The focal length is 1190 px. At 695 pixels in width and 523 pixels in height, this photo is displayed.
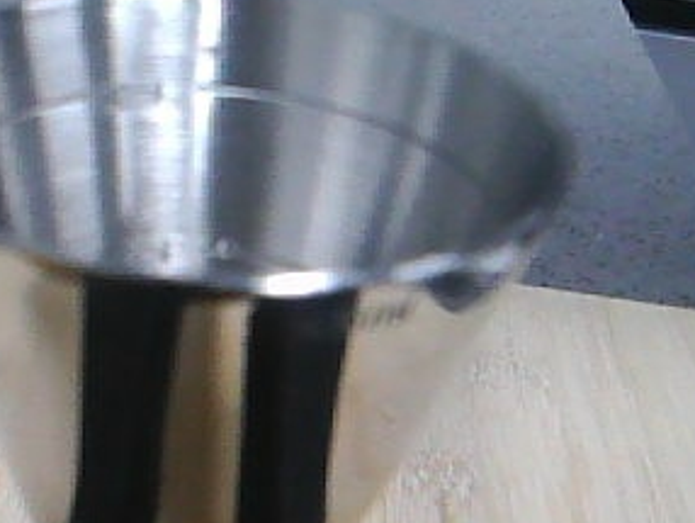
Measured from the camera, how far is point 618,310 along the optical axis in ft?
1.08

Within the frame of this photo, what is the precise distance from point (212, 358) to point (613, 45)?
20.90 inches

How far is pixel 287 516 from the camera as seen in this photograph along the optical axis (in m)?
0.08

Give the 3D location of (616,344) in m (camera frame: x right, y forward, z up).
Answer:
(0.067, 0.316, -0.021)

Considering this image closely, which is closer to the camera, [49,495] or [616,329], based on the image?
[49,495]

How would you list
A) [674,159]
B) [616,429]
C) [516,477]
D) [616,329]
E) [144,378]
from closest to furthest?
[144,378]
[516,477]
[616,429]
[616,329]
[674,159]

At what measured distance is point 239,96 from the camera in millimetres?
103

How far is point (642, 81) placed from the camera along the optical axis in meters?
0.54

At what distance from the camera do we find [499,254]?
7.7cm

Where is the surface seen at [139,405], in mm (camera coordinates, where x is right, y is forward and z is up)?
(-12, 69, -8)

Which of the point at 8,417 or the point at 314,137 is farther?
the point at 314,137

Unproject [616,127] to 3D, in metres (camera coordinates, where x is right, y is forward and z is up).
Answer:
(0.103, 0.488, 0.052)

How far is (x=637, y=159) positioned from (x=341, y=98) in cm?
38.2

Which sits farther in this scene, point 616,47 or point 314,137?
point 616,47

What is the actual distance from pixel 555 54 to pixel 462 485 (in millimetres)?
329

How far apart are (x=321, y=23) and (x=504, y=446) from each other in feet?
0.61

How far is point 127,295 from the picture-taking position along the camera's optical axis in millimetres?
63

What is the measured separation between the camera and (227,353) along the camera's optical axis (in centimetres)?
6.5

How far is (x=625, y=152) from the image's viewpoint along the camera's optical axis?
18.56 inches

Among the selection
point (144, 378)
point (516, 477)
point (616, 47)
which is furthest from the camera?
point (616, 47)

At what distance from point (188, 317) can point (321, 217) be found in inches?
1.62

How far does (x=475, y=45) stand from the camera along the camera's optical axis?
0.54 metres

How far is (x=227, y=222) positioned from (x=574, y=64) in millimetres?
455
